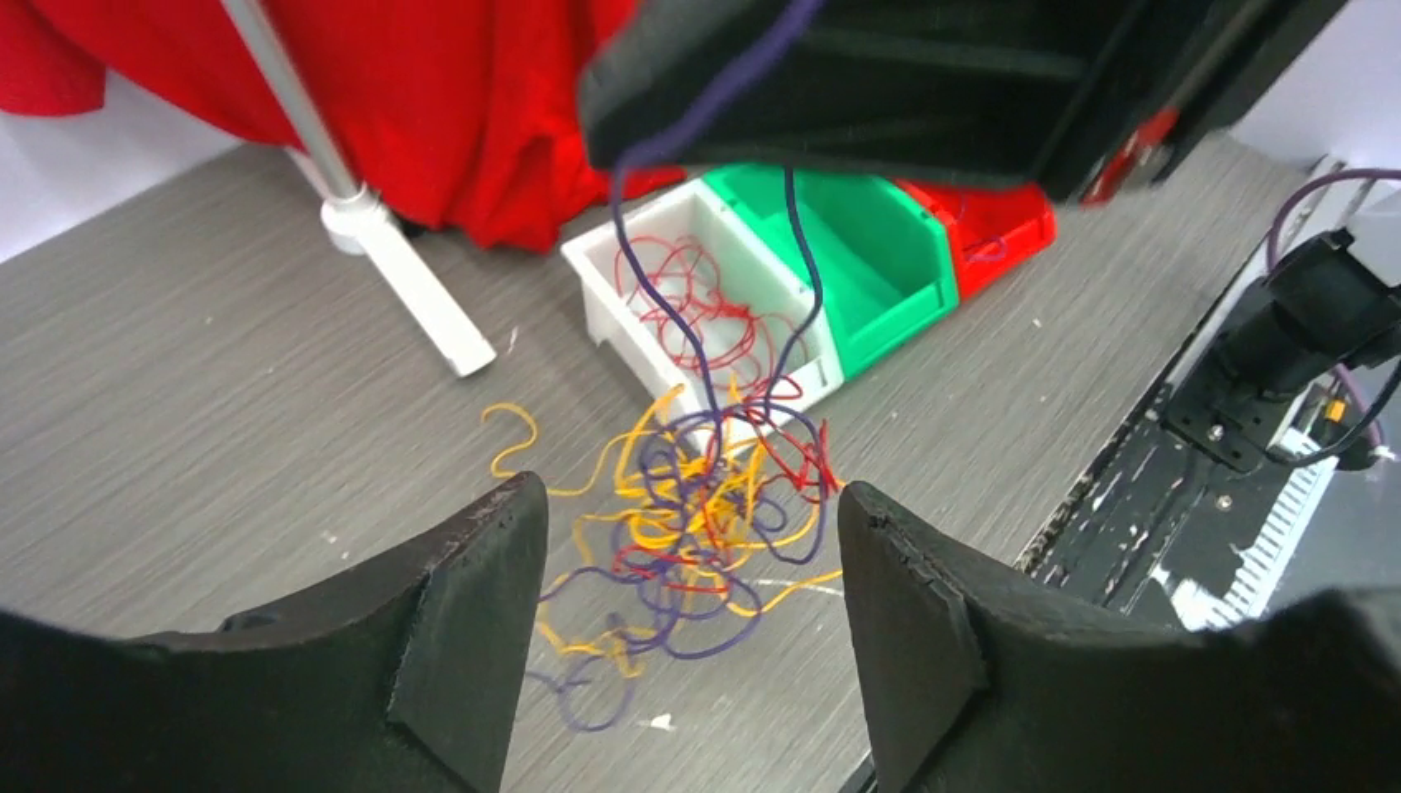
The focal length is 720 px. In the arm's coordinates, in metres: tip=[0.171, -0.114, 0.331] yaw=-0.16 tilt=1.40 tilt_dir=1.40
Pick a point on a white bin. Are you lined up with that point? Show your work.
White bin: pixel (688, 213)
Where the gripper would land if lowered straight down: (668, 698)
Offset right in the picture ≈ 0.008 m
Offset up in the picture ≈ 0.332 m
Picture right, in the arm's axes = (cos(yaw), sin(yaw)) = (cos(-0.16), sin(-0.16)) = (0.987, -0.159)
Picture up, in the arm's axes = (-sin(yaw), cos(yaw)) = (0.159, 0.987)
Move = offset right * picture right + offset up * picture up = 0.008 * (0.987, -0.159) + 0.332 * (0.159, 0.987) = (0.061, 0.326) m
New position = tip + move = (0.171, -0.114) + (0.061, 0.326) = (0.232, 0.212) m
Distance to move = sqrt(0.061^2 + 0.326^2) = 0.332 m
Lined up (within 0.02 m)? 0.332 >= 0.02, so no
